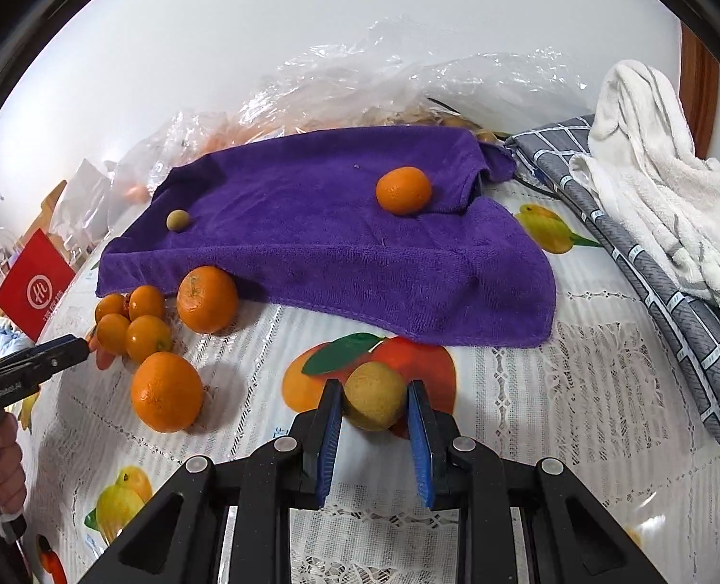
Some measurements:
- Please determine whether the small yellow-brown fruit located at (178,220) is closer to the camera than the spot at pixel (131,260).
- No.
- Would you say the orange located at (403,190) or the yellow-brown round fruit located at (375,402) is farther from the camera? Reply in plain English.
- Of the orange located at (403,190) and the yellow-brown round fruit located at (375,402), the one with the larger depth is the orange.
- The spot at pixel (286,369) closer than the spot at pixel (542,204)?
- Yes.
- Kindly provide the distance between the small yellow-brown fruit located at (178,220) and the orange located at (403,190). Reply in plain English.
- The Euclidean distance from the small yellow-brown fruit located at (178,220) to the orange located at (403,190) measures 222 mm.
- Could you check which is nearer to the camera, the spot at pixel (590,361) or the spot at pixel (178,113)? Reply in plain English.
- In this photo, of the spot at pixel (590,361) and the spot at pixel (178,113), the one closer to the camera is the spot at pixel (590,361).
- Can you estimate how far the yellow-brown round fruit located at (375,402) is from the spot at pixel (542,204)? Reply in plain English.
- distance from the spot at pixel (542,204) to the yellow-brown round fruit located at (375,402) is roughly 220 mm
- How much distance separates the camera from the spot at pixel (540,199)? Reply in plain English.
- Looking through the camera, the spot at pixel (540,199) is about 218 mm away.
- What distance separates the spot at pixel (447,68) from the camera? Reply in plain English.
- Seen from the camera, the spot at pixel (447,68) lies at a depth of 221 mm.
